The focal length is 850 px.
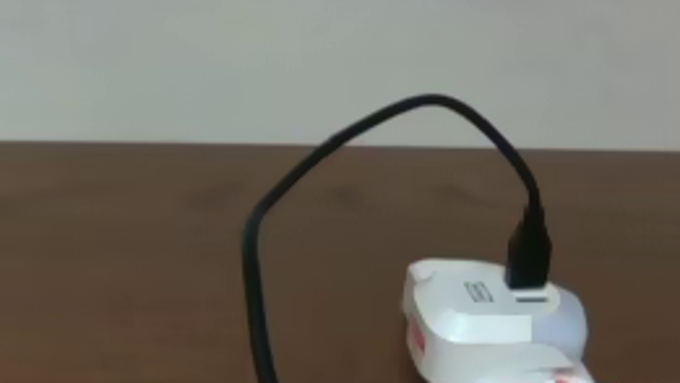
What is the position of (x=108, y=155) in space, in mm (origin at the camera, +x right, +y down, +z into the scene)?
(-162, -25, 578)

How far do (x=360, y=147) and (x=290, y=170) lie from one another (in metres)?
0.075

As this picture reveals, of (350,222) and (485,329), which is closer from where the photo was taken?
(485,329)

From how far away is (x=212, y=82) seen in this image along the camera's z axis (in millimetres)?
605

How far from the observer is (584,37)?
0.630 m

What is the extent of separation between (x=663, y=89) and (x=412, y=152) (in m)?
0.188

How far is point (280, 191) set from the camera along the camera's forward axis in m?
0.543

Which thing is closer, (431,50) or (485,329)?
(485,329)

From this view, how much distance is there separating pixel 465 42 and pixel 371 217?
164 mm

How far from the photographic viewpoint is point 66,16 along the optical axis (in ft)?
1.868

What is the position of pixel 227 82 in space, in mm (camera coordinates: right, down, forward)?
(-81, -78, 607)

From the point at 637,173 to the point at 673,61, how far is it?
86 millimetres

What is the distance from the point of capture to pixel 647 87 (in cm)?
65.3

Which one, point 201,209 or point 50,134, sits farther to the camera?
point 50,134

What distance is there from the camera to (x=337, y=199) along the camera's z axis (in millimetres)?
548

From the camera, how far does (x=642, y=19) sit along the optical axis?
0.630 metres

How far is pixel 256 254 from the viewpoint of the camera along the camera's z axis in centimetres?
46.9

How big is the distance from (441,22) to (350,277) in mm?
234

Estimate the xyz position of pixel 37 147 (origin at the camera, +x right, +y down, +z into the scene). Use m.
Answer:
(-0.214, -0.032, 0.582)

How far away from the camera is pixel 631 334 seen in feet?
1.450

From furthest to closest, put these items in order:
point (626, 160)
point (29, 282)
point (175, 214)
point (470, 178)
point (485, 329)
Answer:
point (626, 160) → point (470, 178) → point (175, 214) → point (29, 282) → point (485, 329)

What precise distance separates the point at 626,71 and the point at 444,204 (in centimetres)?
18.9

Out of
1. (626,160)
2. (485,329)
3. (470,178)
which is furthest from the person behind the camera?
(626,160)
